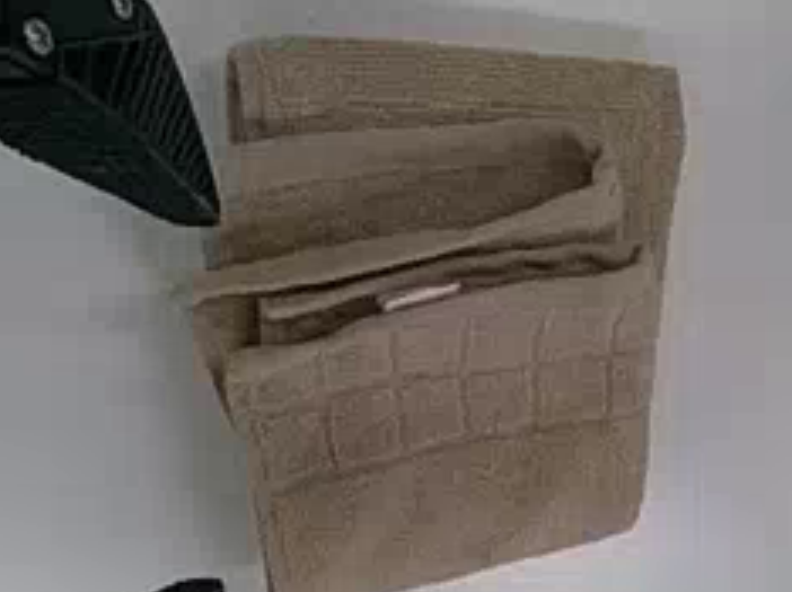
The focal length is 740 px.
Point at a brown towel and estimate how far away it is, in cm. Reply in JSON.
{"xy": [441, 417], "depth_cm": 29.8}
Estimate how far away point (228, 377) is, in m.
0.26
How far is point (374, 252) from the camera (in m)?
0.26
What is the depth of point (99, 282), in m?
0.26
